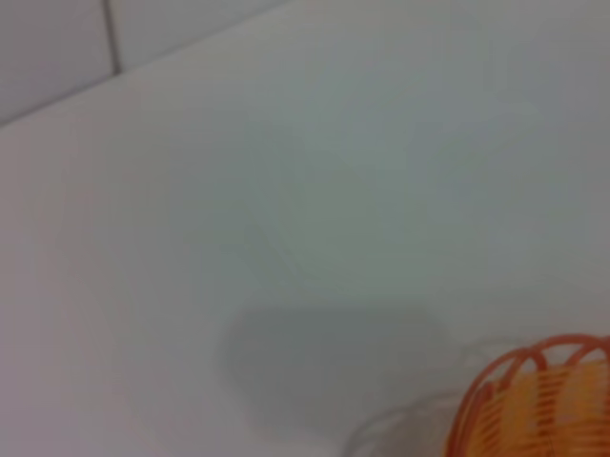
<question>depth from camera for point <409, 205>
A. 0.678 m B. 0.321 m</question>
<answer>B. 0.321 m</answer>
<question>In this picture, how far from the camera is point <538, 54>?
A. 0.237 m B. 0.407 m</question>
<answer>B. 0.407 m</answer>
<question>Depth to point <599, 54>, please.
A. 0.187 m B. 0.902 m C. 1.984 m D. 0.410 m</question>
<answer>D. 0.410 m</answer>
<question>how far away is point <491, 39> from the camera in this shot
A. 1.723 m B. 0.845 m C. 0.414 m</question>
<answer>C. 0.414 m</answer>
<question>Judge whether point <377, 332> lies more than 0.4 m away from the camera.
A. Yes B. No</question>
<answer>B. No</answer>
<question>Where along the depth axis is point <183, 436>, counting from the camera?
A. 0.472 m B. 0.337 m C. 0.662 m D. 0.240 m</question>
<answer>D. 0.240 m</answer>
